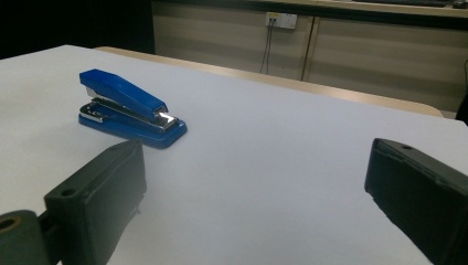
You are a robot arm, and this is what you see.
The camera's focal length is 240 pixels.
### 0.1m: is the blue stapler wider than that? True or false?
False.

